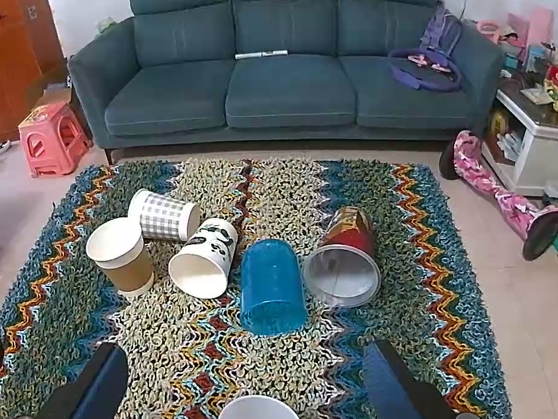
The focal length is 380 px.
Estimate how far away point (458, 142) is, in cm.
144.6
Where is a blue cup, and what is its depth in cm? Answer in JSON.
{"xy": [272, 286], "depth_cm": 39.0}
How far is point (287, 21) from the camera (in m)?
1.763
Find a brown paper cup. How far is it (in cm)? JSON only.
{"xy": [119, 257], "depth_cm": 41.2}
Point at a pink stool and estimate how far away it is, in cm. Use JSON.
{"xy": [52, 138], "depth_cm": 178.6}
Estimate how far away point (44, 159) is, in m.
1.878
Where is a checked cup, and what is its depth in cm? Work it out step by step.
Location: (165, 214)
Opposite edges: (157, 239), (168, 197)
Size in pixels = sqrt((168 - 157)**2 + (239 - 197)**2) = 43 px
Real size ~ 5.9 cm
Depth = focal length * real size / size in pixels = 380 * 5.9 / 43 = 52.1 cm
